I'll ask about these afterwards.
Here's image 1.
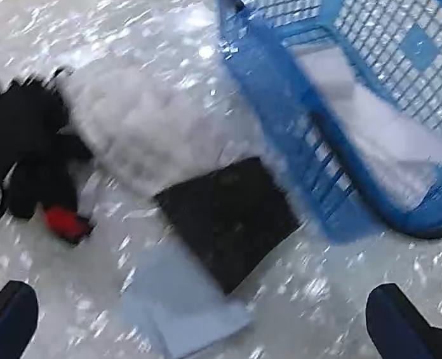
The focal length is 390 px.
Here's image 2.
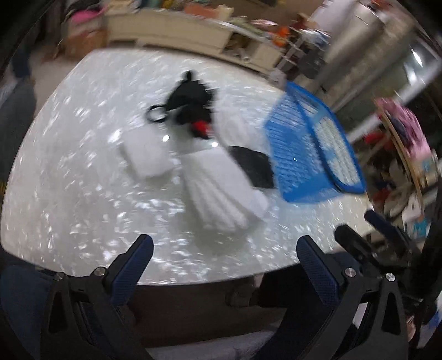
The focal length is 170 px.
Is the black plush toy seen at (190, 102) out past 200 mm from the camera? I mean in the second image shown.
yes
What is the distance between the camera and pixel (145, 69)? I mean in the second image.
Relative to the camera, pixel (145, 69) sits at a depth of 343 mm.
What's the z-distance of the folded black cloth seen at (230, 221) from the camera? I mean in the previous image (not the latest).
The camera is separated from the folded black cloth seen at (230, 221) by 300 mm.
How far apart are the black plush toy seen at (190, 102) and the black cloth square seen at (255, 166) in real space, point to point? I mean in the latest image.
As the crow flies, the black plush toy seen at (190, 102) to the black cloth square seen at (255, 166) is 172 mm.
